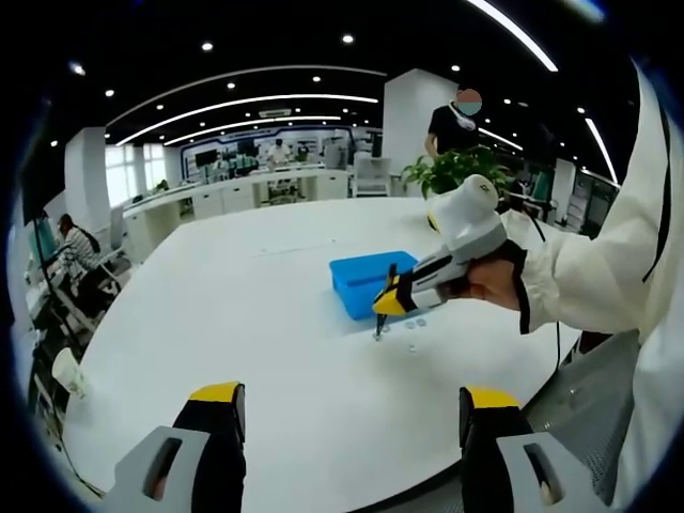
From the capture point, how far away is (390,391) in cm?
24.8

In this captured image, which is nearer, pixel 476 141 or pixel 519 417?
pixel 519 417

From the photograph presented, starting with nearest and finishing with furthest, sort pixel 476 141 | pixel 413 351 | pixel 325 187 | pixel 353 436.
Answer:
1. pixel 353 436
2. pixel 413 351
3. pixel 476 141
4. pixel 325 187

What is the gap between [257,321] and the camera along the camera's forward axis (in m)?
0.349

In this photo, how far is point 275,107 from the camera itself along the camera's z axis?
4.083 meters

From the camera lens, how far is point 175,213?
2.659 meters

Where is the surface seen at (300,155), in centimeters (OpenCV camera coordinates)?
(-128.0, -292.2, 472.3)

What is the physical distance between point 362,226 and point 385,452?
68.5 centimetres

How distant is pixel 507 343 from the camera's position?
30.5cm

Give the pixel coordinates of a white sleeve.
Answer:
[577, 283]

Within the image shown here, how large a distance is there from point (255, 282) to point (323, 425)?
0.333 metres

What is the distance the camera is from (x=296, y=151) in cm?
475.9

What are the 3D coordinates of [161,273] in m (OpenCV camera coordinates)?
(-0.550, -0.014, 0.472)

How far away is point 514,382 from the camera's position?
238 mm

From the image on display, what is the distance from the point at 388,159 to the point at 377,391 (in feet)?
10.239

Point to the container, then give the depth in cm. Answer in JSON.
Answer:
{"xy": [369, 279], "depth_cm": 46.0}

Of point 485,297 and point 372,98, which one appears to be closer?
point 485,297

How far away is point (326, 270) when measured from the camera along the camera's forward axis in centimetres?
49.7

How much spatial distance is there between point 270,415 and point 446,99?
317.9 cm
